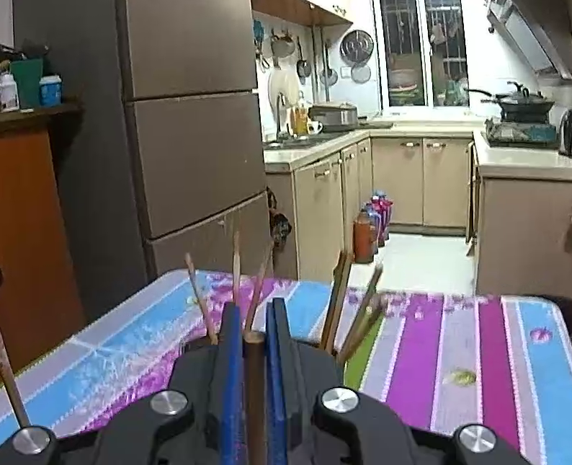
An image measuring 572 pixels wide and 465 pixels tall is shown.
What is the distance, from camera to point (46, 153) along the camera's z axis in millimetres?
1022

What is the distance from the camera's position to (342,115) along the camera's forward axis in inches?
121.16

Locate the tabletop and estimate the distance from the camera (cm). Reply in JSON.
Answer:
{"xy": [468, 367], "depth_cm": 54.2}

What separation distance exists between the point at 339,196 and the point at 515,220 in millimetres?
1143

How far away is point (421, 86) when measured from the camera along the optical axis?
343.4 centimetres

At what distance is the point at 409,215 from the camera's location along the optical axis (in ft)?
10.684

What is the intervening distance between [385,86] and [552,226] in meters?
2.343

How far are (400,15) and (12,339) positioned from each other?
3.532 m

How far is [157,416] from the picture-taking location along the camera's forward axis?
0.074m

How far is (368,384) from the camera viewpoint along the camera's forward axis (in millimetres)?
539

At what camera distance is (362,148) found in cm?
296.2

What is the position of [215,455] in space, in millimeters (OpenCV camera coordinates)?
(-12, 39, 70)

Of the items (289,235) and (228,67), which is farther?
(289,235)

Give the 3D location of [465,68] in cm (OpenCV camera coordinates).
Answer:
(149.9, -132.4, 325.0)

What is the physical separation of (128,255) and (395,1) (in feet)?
10.470

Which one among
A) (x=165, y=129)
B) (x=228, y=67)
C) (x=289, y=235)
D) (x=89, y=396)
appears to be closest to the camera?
(x=89, y=396)

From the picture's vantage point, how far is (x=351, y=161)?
2.736m

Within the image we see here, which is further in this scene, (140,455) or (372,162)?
(372,162)
